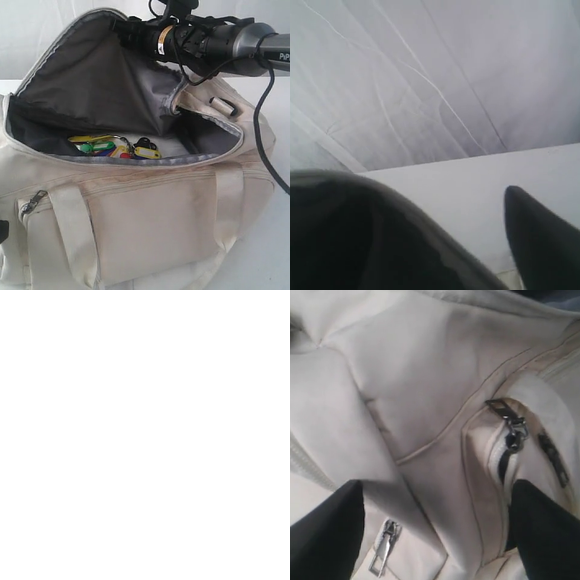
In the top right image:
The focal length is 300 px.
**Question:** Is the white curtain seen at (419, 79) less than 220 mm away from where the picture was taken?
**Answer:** No.

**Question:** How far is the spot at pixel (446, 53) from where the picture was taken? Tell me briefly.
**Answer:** I'd say 439 mm.

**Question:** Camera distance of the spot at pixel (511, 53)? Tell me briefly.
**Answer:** Somewhere near 408 mm.

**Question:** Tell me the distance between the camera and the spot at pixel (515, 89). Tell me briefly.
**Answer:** It's roughly 453 mm from the lens.

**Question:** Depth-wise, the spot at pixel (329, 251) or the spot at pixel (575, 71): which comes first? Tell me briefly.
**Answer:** The spot at pixel (329, 251) is in front.

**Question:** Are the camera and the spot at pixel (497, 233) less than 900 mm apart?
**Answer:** Yes.

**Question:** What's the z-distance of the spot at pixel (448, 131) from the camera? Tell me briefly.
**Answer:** 578 mm, roughly.

